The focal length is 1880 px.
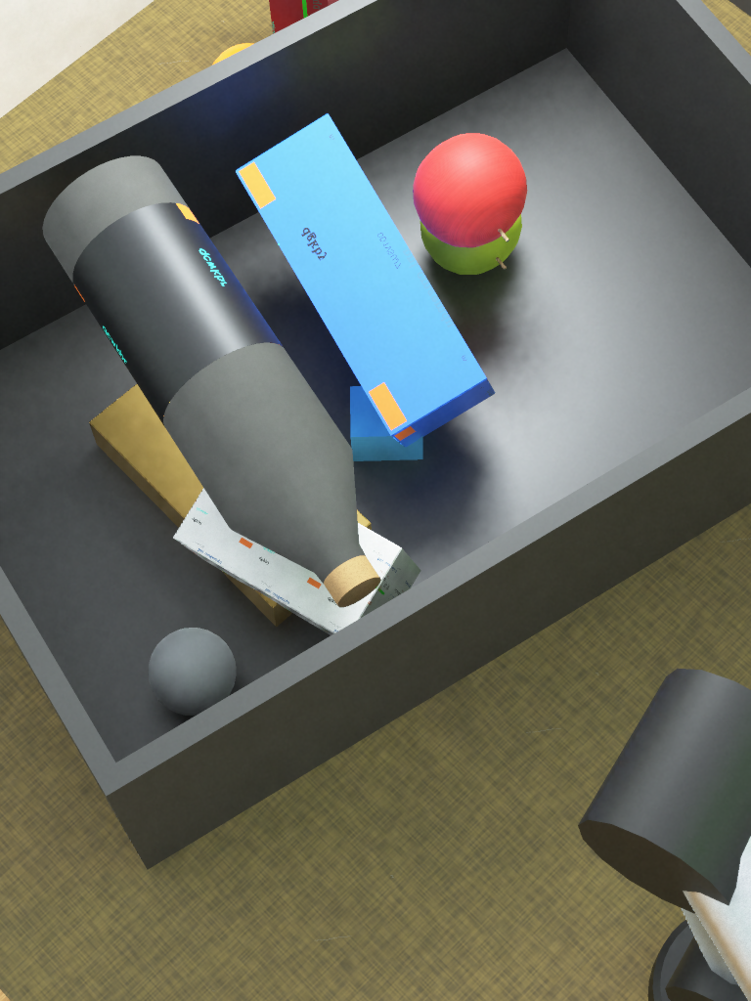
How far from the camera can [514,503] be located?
1.294m

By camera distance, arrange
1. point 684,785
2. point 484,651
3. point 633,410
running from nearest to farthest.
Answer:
point 684,785
point 484,651
point 633,410

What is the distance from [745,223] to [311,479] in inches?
16.78

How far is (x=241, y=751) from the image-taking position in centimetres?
111.0

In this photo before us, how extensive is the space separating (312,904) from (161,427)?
13.26 inches

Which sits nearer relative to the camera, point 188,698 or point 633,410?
point 188,698

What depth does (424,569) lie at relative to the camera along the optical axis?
4.183ft

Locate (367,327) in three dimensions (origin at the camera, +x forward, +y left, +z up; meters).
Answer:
(1.225, 0.005, 0.112)

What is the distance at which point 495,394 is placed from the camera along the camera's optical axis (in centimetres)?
133.0

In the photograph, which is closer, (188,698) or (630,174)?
(188,698)

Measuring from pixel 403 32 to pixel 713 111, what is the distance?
0.222m

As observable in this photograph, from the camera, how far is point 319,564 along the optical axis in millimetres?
1107

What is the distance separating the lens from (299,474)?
1.097 m

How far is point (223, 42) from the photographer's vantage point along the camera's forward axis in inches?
57.81

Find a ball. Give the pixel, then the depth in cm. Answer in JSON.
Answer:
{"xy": [192, 671], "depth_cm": 119.1}

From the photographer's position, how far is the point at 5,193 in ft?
3.979

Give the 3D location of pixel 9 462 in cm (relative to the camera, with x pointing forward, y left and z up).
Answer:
(131.6, 25.6, 2.6)

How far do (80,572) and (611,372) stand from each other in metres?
0.397

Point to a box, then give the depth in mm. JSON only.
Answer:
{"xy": [365, 282], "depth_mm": 1228}
